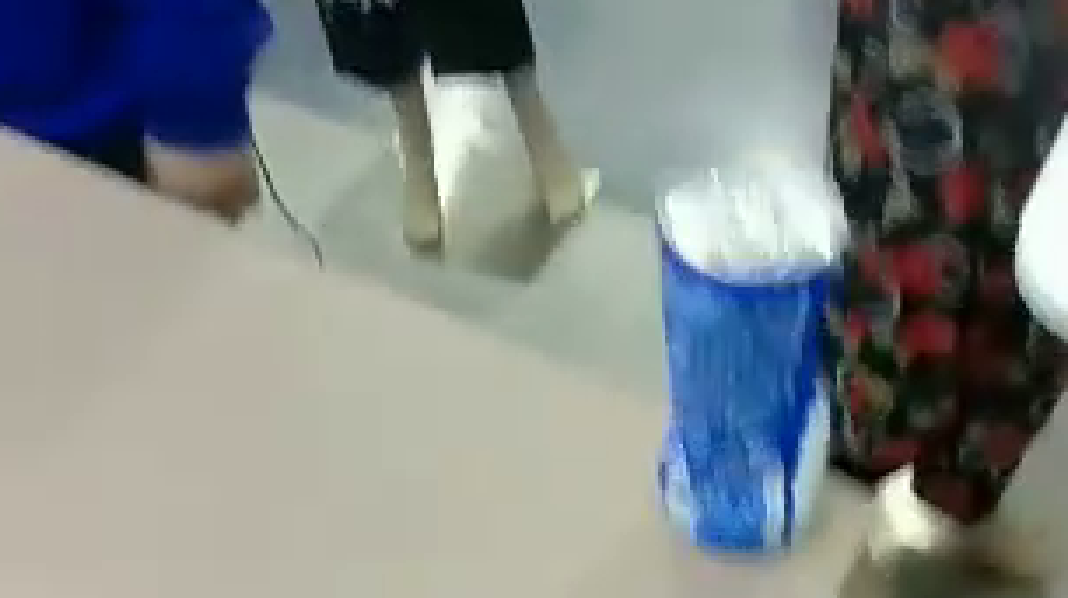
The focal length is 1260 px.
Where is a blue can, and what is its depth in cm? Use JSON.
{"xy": [754, 236], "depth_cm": 32.7}
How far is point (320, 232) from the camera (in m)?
2.00
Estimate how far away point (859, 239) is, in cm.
94.8
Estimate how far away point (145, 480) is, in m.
0.46
